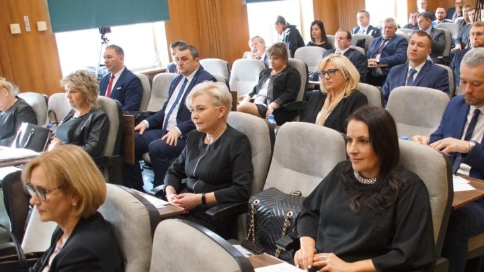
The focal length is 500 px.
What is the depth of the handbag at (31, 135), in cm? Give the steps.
Edges: (16, 134), (48, 141)
Physical size: about 22.6 cm
Size in the image = sqrt((48 - 16)^2 + (141 - 134)^2) = 33 px
Depth = focal length * physical size / size in the image = 500 * 22.6 / 33 = 342.4 cm
